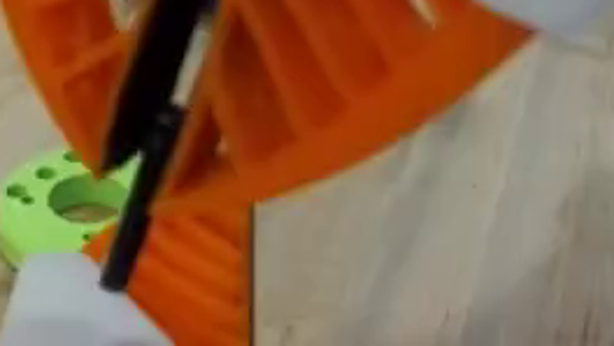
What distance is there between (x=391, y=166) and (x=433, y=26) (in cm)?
37.9

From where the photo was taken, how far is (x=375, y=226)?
44.8cm

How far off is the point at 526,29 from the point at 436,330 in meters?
0.298

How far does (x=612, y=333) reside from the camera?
410 millimetres

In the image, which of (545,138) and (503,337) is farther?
(545,138)

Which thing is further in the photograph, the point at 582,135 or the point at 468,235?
the point at 582,135

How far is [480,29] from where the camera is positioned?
111 mm

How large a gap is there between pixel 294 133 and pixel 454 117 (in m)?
0.426

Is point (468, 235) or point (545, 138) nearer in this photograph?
point (468, 235)

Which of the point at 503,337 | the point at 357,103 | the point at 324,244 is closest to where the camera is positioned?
the point at 357,103

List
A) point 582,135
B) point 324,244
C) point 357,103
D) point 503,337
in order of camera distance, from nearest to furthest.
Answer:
1. point 357,103
2. point 503,337
3. point 324,244
4. point 582,135

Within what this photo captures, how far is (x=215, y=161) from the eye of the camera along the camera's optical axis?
13.6 centimetres

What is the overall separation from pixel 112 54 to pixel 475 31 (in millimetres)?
57

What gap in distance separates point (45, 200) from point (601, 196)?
309 millimetres

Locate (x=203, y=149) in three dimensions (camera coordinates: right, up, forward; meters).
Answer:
(-0.017, 0.004, 0.134)

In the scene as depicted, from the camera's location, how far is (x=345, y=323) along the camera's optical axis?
15.31 inches

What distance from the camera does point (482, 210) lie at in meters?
0.472

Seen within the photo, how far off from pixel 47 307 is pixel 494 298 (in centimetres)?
33.2

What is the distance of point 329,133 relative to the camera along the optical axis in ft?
0.409

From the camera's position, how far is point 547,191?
49.5 cm

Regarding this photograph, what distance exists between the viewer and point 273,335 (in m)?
0.377

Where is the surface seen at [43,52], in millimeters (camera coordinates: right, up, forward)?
(-43, 20, 136)

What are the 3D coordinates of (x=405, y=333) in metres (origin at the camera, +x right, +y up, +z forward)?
(0.044, -0.073, 0.390)
